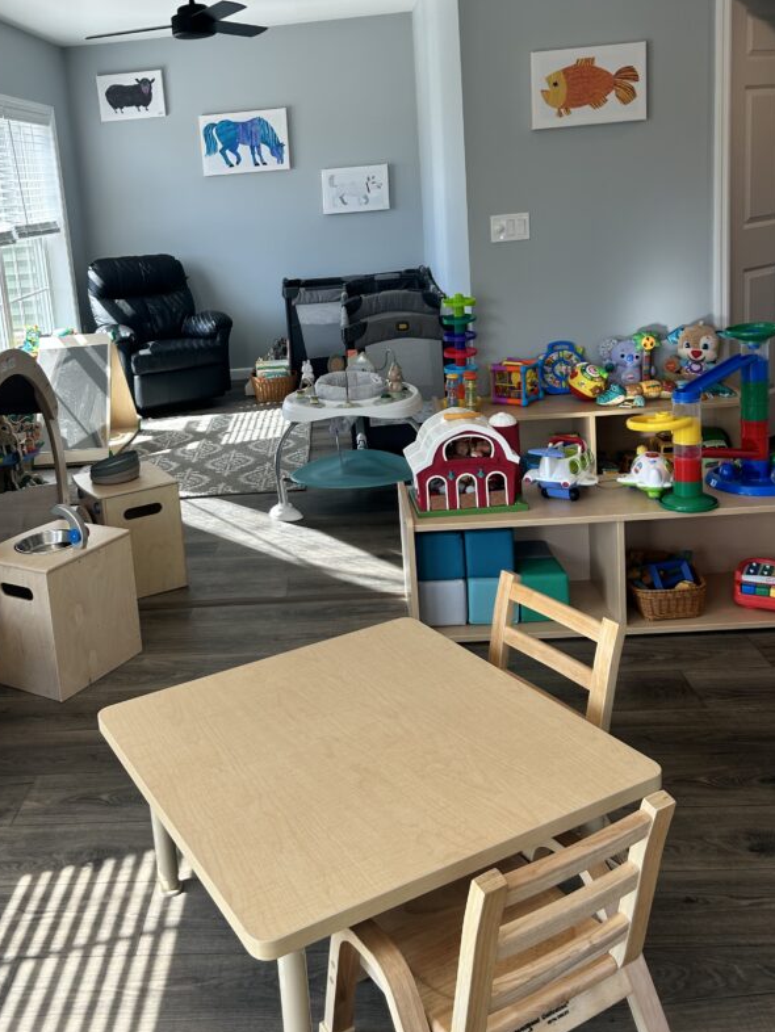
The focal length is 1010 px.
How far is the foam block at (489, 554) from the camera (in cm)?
332.0
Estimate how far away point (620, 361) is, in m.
4.074
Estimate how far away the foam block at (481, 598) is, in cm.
335.5
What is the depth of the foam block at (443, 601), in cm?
338.3
